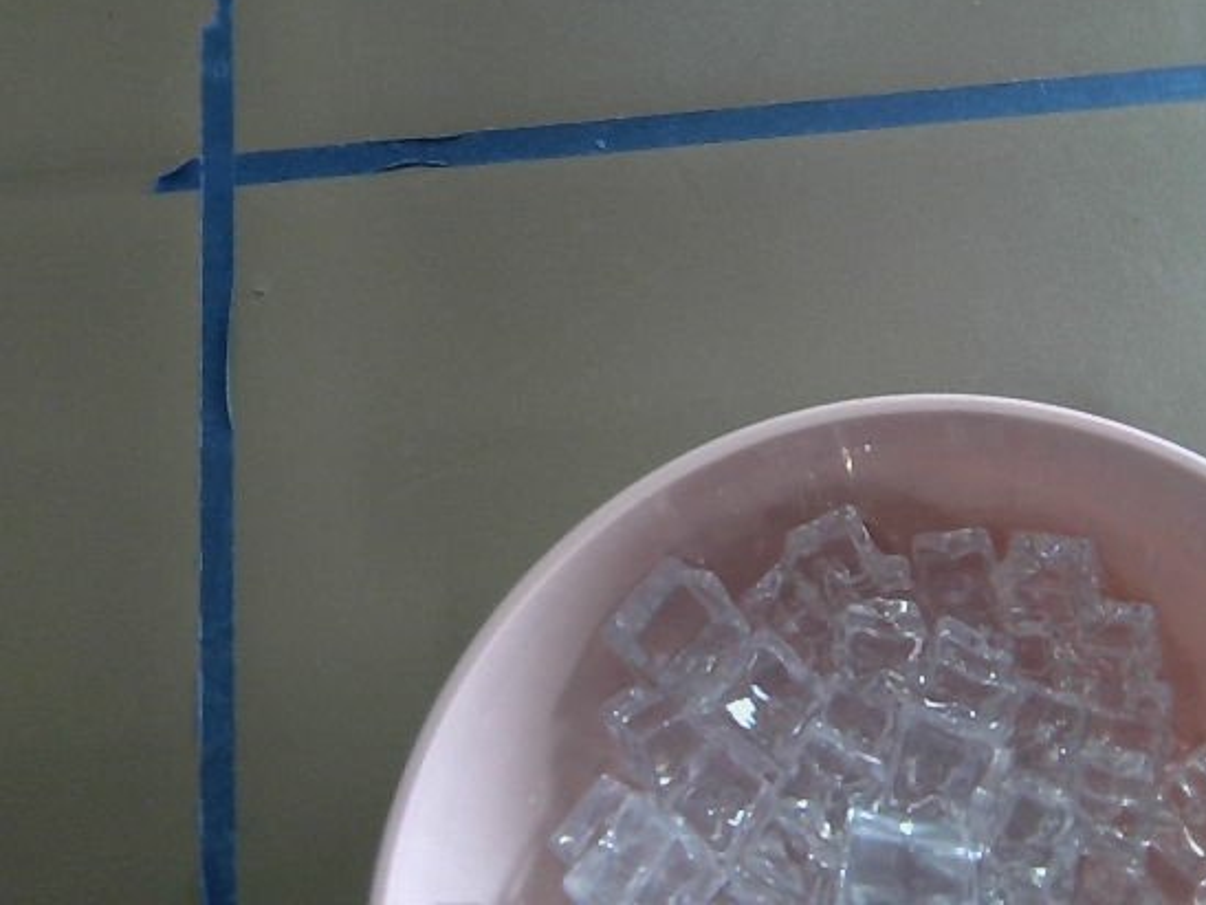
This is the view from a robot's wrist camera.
The ice @ x=676, y=628 is roughly 29 mm across.
From where the picture was taken, the ice @ x=676, y=628 is about 238 mm away.
